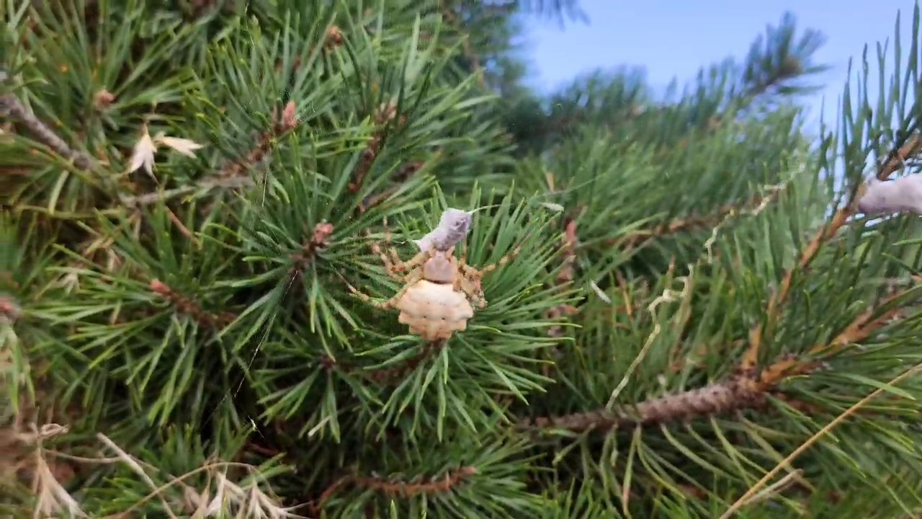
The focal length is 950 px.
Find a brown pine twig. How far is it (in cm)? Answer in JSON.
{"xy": [694, 222], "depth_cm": 26.8}
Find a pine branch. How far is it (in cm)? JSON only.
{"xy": [662, 408], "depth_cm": 22.5}
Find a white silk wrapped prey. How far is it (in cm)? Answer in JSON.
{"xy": [447, 230], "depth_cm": 18.2}
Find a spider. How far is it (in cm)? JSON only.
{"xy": [433, 290], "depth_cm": 18.4}
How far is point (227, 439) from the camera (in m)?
0.207
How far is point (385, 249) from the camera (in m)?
0.206
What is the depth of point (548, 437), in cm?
23.6
